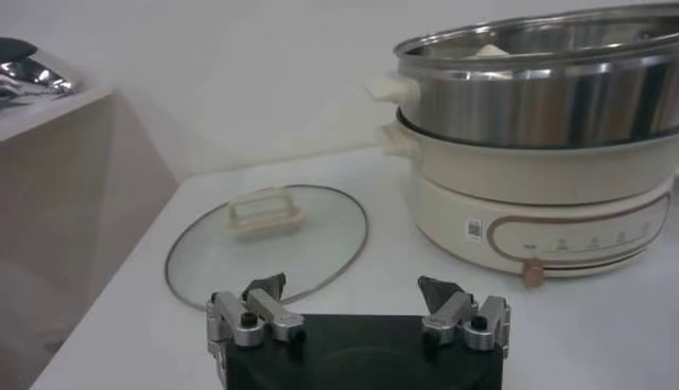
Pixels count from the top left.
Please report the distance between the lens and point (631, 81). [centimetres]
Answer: From the lens, point (631, 81) is about 24.0 cm away.
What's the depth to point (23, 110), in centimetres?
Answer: Point (23, 110) lies at roughly 50.2 cm from the camera.
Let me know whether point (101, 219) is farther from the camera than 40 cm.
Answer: Yes.
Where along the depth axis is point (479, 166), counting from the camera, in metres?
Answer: Along the camera's viewing axis, point (479, 166) is 0.311 m out.
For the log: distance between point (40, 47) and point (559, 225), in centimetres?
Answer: The distance separating point (40, 47) and point (559, 225) is roughly 81.6 cm.
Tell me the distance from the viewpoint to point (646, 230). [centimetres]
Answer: From where the picture was taken, point (646, 230) is about 31.8 cm away.
